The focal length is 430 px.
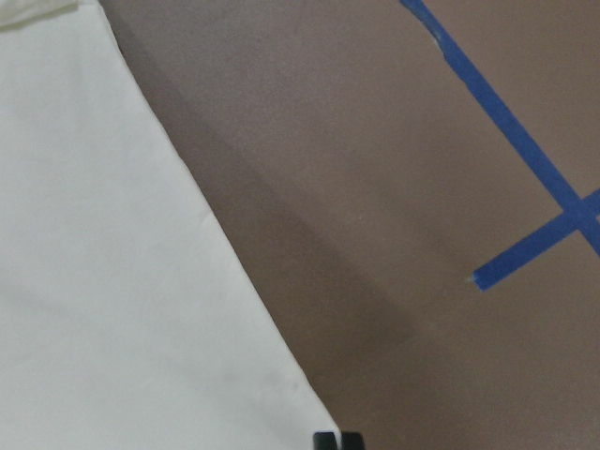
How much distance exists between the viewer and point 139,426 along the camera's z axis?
206 millimetres

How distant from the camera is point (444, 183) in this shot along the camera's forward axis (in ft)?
0.70

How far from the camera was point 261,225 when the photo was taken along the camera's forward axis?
220mm

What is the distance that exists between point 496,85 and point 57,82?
237mm

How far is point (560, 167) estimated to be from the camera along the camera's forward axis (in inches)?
8.29

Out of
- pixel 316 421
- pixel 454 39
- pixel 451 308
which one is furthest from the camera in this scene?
pixel 454 39

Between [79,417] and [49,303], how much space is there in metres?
0.06

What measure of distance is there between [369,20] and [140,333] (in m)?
0.20

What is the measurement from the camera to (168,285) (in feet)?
0.71

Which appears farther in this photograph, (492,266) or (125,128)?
(125,128)

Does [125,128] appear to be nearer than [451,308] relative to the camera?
No

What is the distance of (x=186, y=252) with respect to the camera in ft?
0.72

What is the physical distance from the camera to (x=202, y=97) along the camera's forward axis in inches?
9.26

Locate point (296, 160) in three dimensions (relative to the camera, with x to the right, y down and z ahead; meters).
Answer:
(-0.002, -0.033, 0.224)

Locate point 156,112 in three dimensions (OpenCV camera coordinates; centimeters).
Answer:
(-7.9, -6.1, 23.6)

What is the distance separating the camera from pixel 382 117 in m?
0.22

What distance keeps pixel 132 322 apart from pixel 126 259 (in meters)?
0.03

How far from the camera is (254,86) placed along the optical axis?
0.766ft

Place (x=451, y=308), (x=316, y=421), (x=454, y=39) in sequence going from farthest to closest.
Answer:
(x=454, y=39)
(x=451, y=308)
(x=316, y=421)

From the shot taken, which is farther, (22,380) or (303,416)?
(22,380)

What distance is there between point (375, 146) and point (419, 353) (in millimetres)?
103

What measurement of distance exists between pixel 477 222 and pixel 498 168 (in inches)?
1.16

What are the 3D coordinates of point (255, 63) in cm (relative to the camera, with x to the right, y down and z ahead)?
(-2.5, -8.7, 23.6)
